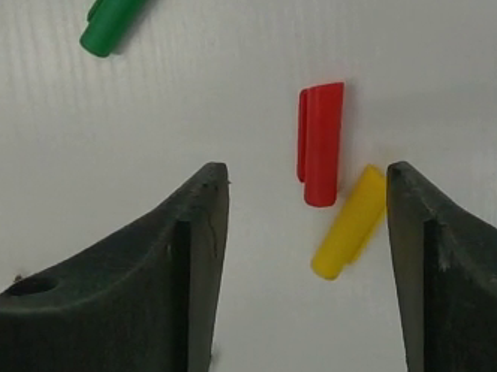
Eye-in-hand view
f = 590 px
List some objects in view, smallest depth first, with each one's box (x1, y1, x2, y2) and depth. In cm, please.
1. red marker cap: [296, 82, 344, 208], 18.8 cm
2. yellow marker cap: [311, 164, 386, 279], 19.5 cm

